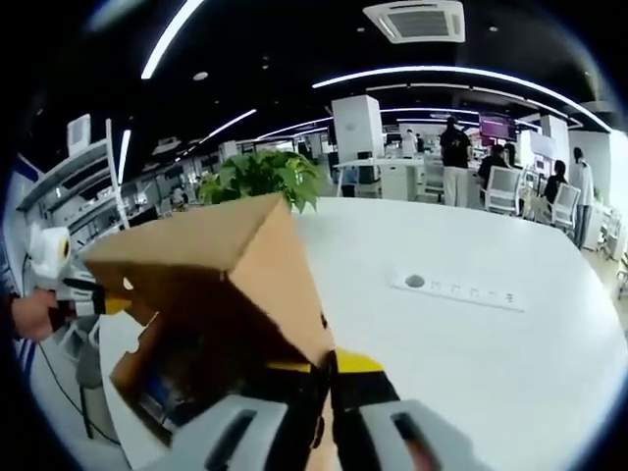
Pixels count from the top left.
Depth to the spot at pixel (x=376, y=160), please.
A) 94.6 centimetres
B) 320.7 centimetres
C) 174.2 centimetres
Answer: B
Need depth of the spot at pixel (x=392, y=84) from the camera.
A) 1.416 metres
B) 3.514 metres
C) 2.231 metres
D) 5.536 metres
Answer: B
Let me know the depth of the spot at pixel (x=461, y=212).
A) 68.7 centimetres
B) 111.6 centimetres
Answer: A
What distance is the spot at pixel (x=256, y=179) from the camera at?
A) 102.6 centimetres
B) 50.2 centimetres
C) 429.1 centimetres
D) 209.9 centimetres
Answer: B
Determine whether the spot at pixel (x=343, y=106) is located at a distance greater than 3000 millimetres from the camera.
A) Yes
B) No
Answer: A
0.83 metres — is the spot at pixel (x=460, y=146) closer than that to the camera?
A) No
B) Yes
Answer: A
